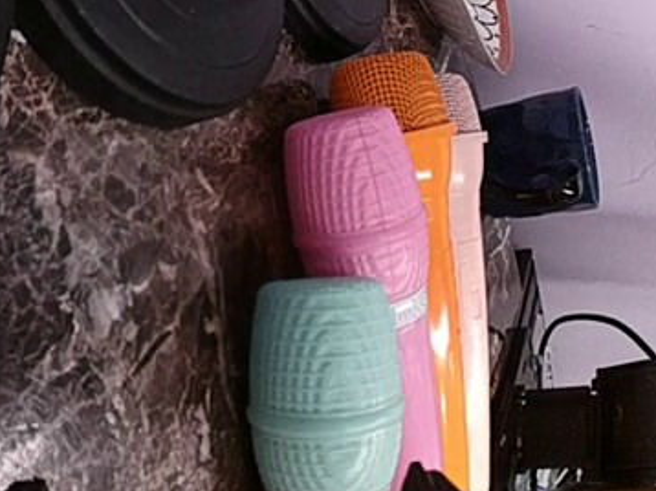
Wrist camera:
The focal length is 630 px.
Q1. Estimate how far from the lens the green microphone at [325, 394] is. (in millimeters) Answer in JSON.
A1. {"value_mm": 160}

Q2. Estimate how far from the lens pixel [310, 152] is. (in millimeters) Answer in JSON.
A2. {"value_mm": 190}

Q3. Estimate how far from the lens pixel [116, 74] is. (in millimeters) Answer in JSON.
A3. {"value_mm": 132}

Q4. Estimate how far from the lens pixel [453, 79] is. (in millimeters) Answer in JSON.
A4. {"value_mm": 273}

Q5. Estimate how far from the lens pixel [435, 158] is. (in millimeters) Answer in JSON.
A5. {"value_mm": 229}

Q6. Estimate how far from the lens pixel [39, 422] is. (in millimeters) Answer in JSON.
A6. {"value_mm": 119}

